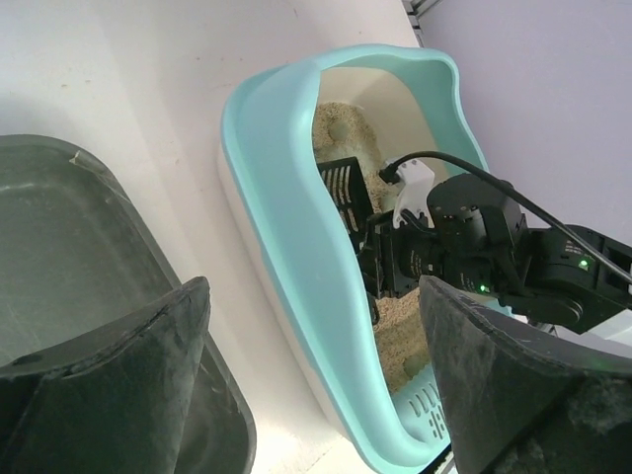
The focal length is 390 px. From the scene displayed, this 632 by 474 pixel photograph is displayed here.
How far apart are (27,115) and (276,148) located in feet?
0.759

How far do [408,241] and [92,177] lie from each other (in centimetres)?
30.7

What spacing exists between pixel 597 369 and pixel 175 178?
0.415 metres

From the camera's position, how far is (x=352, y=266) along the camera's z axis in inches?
12.99

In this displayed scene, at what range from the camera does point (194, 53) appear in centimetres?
45.3

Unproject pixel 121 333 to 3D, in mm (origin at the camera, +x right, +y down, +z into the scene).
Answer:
(-47, 23, 91)

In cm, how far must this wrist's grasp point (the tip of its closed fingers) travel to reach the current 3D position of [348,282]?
18.5

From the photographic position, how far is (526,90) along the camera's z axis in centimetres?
71.3

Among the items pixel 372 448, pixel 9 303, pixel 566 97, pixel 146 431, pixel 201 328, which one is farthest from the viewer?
pixel 566 97

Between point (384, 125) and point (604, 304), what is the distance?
0.386 meters

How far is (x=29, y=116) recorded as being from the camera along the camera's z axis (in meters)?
0.346

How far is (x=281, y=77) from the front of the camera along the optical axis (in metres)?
0.341

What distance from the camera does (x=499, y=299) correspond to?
35.5cm

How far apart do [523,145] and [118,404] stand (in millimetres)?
833

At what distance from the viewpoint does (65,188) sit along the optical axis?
344 mm

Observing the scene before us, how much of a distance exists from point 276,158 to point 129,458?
0.276m

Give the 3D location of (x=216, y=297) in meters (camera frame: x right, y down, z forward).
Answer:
(-0.111, 0.065, 0.416)

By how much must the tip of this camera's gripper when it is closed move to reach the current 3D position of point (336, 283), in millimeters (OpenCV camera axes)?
(17, 22, 188)

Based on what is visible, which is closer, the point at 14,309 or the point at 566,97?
the point at 14,309

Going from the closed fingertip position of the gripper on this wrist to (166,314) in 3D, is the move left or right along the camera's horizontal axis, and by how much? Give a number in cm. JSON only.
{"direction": "left", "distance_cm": 4.1}

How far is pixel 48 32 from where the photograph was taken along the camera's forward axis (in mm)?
367

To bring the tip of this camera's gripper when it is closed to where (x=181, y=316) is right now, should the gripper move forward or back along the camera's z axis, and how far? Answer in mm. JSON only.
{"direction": "back", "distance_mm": 31}

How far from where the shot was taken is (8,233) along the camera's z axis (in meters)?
0.319

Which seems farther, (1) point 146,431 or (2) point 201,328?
(2) point 201,328

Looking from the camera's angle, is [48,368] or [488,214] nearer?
[48,368]

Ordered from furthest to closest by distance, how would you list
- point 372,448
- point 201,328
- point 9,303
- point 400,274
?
point 400,274 → point 372,448 → point 9,303 → point 201,328

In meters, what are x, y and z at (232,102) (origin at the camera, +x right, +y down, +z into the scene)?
(-0.082, -0.129, 0.364)
